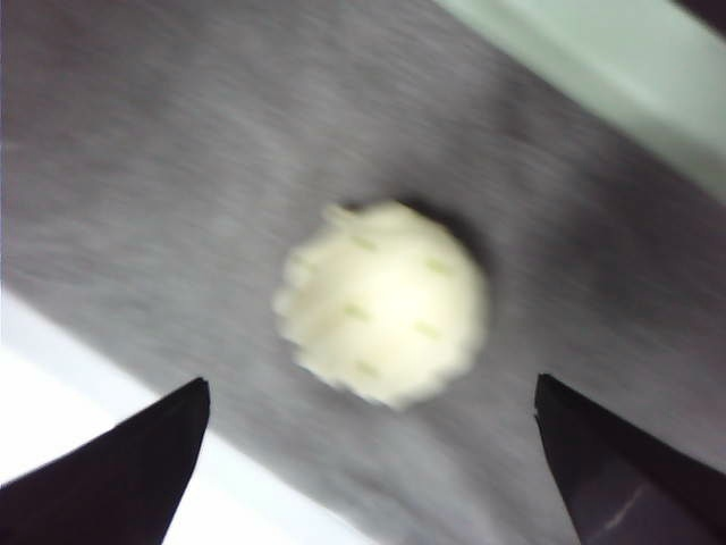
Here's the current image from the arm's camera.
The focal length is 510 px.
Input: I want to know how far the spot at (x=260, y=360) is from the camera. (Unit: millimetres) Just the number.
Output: 173
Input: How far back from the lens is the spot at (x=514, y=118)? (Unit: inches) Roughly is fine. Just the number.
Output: 6
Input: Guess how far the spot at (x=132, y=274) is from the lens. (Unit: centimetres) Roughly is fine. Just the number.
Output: 17
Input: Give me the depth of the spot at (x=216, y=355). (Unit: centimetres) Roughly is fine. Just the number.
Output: 17
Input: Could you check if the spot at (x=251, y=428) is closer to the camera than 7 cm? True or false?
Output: false
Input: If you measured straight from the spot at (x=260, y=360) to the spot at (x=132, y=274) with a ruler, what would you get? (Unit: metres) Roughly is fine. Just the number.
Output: 0.05
